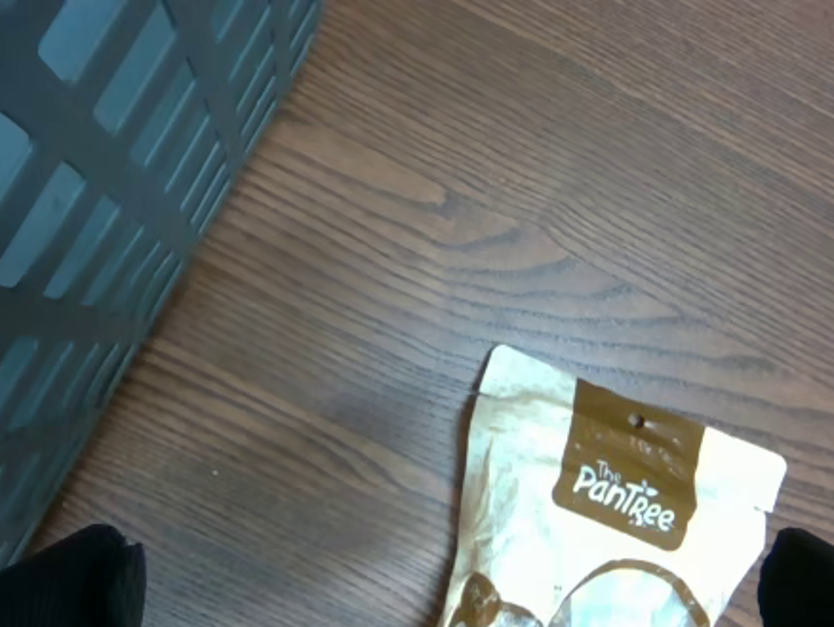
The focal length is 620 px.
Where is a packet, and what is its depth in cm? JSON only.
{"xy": [621, 496], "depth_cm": 27.7}
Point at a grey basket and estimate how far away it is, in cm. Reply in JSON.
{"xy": [40, 126], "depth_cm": 11.2}
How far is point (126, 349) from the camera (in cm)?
24.6
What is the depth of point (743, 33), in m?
0.324
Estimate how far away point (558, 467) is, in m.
0.271
